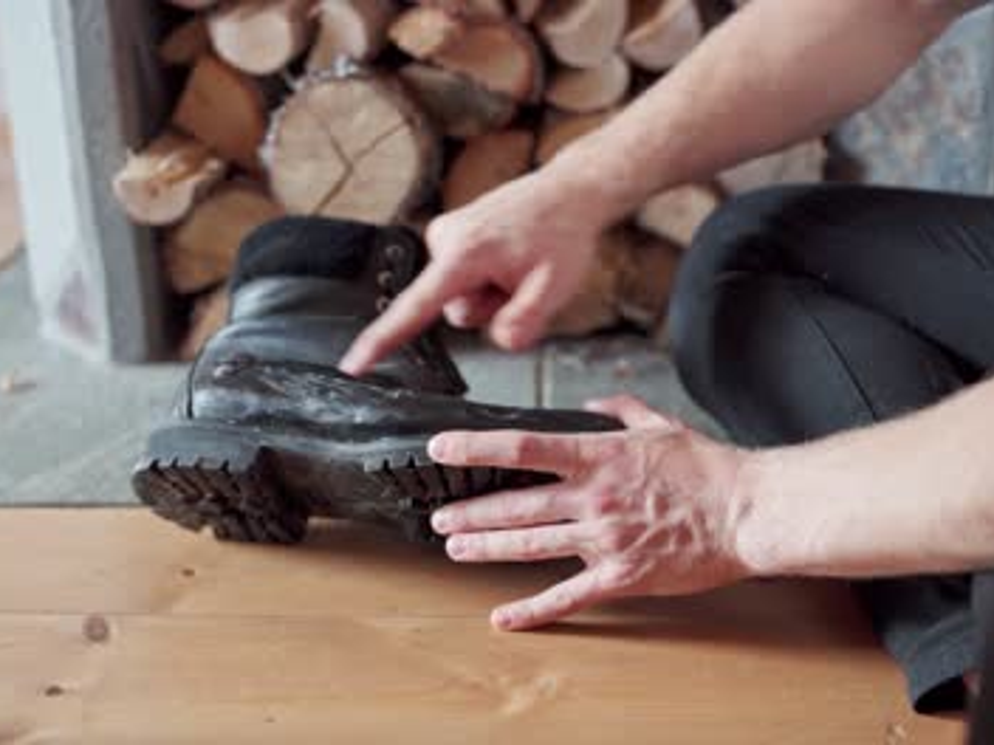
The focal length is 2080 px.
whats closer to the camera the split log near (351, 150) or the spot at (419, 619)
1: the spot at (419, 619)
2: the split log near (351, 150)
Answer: 1
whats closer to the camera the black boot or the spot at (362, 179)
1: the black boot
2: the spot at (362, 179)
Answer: 1
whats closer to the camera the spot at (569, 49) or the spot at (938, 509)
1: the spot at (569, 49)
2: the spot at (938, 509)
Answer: 2
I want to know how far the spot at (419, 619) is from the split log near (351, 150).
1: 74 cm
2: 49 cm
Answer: 2
